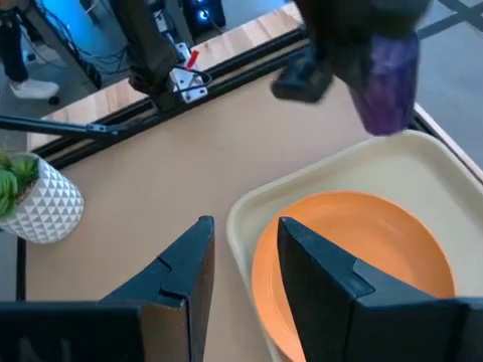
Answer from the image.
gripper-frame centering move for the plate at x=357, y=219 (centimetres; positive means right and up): +18.5, -16.6
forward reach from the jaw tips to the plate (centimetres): 33.0
